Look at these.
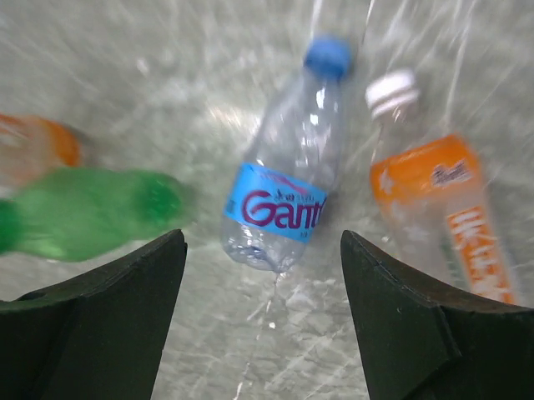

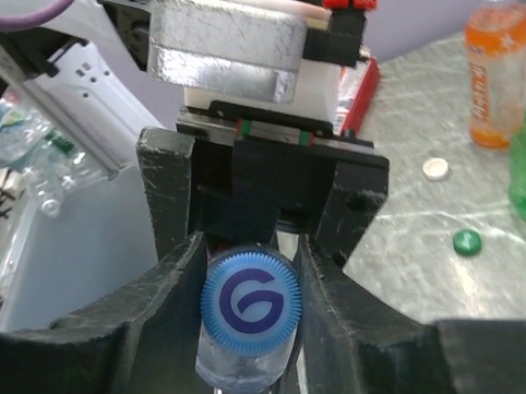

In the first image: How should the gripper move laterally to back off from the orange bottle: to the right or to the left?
left
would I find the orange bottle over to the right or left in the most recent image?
right
